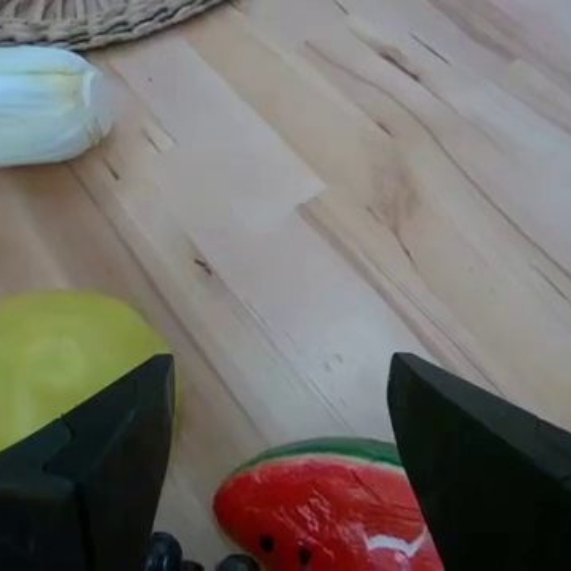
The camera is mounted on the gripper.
(1) Which way, left or right in the camera's view, would the yellow-green fruit near (x=46, y=365) move if kicked on the side turned toward the glossy watermelon slice near (x=318, y=508)? Format: JSON
Solution: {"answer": "left"}
(2) Should a hand pushing the yellow-green fruit near (x=46, y=365) toward the gripper rest on its right side, camera's view? Format: JSON
Solution: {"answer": "no"}
